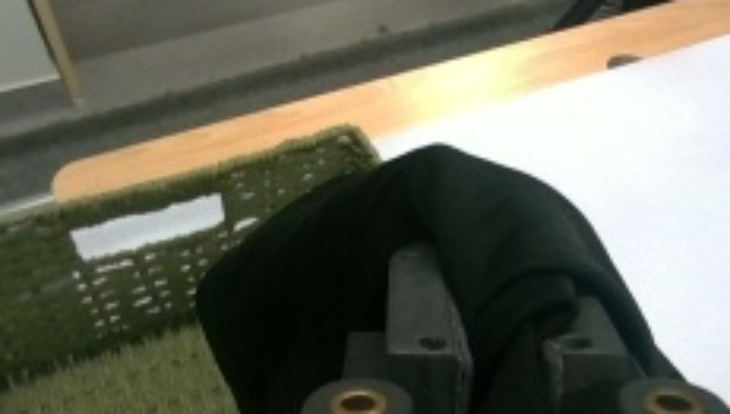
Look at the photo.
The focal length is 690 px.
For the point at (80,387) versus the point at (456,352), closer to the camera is the point at (456,352).
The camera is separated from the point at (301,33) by 1.84 m.
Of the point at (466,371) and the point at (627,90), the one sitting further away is the point at (627,90).
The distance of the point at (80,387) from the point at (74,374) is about 0.01 m.
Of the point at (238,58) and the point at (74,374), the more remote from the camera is the point at (238,58).
